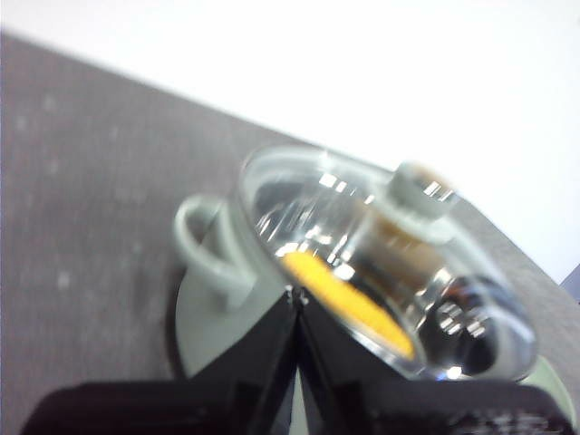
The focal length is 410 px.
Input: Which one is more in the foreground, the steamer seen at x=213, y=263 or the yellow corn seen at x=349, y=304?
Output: the steamer
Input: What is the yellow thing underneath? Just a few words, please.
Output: Under the clear lid
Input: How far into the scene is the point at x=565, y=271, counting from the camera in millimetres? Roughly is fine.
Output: about 1528 mm
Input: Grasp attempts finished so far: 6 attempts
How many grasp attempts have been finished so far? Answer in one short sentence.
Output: So far, 6 attempts have been finished.
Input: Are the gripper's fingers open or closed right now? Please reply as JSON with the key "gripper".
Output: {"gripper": "closed"}
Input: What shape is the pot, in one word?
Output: Round
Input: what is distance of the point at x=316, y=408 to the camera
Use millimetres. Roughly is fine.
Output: about 91 mm
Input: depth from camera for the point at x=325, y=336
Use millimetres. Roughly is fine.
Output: about 96 mm
